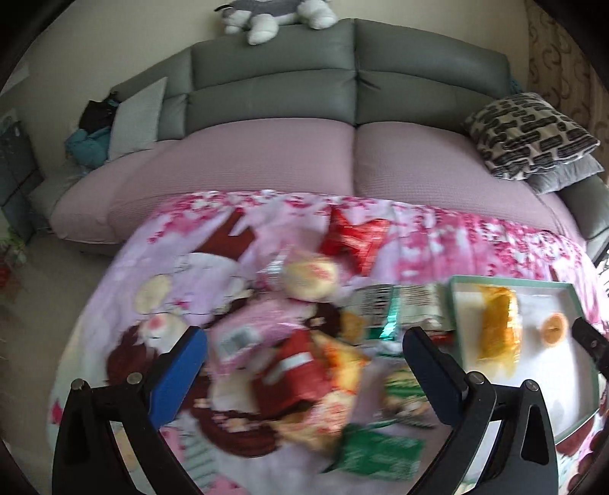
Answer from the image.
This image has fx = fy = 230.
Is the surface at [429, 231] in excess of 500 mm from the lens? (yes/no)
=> no
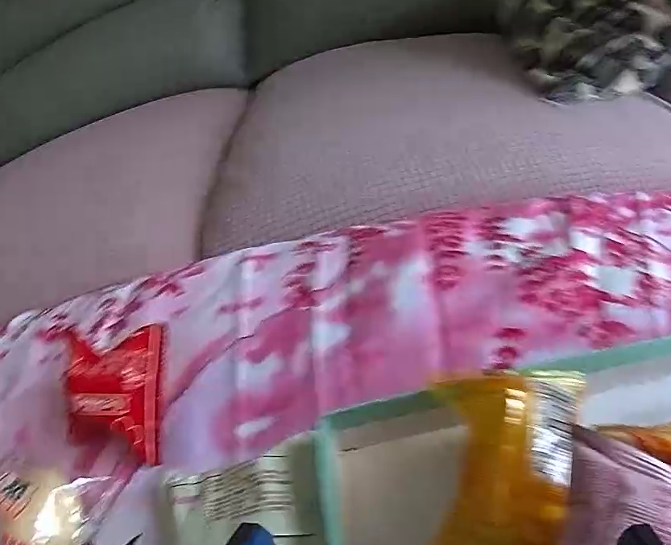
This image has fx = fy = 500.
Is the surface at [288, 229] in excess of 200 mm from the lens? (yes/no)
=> yes
